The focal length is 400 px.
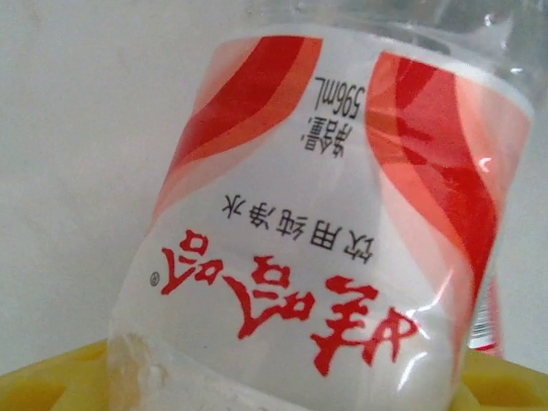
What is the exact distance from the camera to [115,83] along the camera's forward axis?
17.4 centimetres

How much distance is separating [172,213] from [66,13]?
0.487ft

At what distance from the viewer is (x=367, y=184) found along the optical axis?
6.4 centimetres

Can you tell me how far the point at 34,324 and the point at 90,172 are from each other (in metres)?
0.064

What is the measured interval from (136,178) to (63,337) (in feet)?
0.232

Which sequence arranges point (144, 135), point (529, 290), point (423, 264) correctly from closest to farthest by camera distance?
point (423, 264) → point (144, 135) → point (529, 290)

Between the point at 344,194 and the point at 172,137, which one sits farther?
the point at 172,137

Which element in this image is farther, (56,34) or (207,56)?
(207,56)

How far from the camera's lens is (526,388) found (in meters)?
0.069

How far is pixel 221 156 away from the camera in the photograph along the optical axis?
71mm

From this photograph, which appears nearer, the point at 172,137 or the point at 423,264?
the point at 423,264

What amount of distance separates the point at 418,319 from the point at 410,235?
0.013m

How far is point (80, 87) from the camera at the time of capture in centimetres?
16.8

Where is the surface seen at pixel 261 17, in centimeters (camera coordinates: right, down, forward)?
(-0.6, -9.7, 20.5)

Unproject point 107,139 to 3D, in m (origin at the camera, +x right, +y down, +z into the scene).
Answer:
(-0.072, -0.029, 0.170)

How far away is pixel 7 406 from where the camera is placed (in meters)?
0.064

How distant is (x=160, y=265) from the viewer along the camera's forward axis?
6.7cm

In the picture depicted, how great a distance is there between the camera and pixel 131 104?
0.175 metres

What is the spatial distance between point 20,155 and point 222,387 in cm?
14.6

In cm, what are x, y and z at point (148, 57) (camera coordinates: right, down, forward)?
(-5.8, -6.8, 18.1)

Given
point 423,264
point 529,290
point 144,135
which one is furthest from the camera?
point 529,290

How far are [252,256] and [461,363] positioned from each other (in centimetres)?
3.8

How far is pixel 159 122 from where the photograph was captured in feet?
0.588
